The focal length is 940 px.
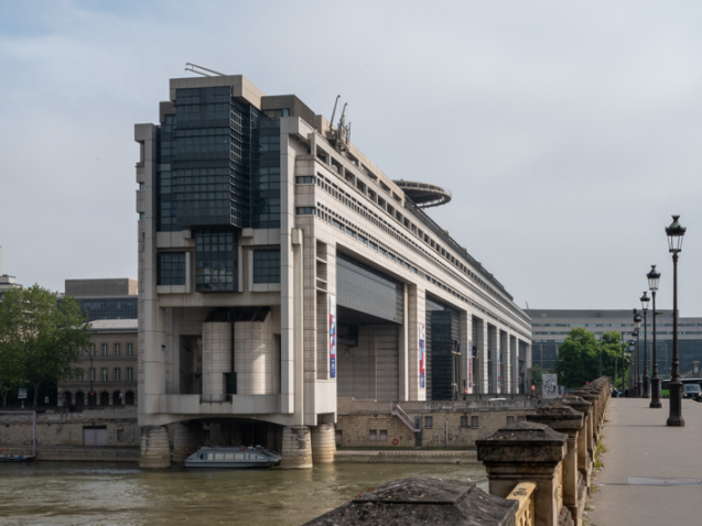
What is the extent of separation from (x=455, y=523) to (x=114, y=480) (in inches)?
2516

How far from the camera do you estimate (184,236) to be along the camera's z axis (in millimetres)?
72735

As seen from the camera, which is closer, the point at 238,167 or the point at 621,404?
the point at 621,404

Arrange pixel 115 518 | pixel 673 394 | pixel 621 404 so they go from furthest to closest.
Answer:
pixel 621 404 → pixel 115 518 → pixel 673 394

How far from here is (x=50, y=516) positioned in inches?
1889

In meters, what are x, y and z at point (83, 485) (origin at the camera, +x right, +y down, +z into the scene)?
(-17.69, 14.74, 61.76)

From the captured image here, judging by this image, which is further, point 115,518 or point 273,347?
point 273,347

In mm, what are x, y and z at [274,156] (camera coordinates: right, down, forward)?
(-5900, -8245, 72968)

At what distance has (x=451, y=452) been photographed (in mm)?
76877

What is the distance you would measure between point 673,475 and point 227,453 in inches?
2211

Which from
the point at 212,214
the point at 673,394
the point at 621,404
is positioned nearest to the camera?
the point at 673,394

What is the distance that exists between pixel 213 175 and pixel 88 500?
26635mm

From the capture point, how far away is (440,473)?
66.1 metres

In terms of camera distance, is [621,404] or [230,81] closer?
[621,404]

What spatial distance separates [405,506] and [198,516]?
4479 centimetres

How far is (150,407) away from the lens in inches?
2848

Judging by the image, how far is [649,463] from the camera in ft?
74.1

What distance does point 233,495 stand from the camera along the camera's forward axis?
55642 millimetres

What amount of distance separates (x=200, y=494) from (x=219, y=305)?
66.3 ft

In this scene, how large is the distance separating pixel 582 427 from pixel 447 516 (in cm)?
1058

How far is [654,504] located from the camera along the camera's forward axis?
1601 cm

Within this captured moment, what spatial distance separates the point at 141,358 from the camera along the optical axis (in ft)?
243

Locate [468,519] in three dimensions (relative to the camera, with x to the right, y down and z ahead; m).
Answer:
(0.59, 1.29, 4.75)
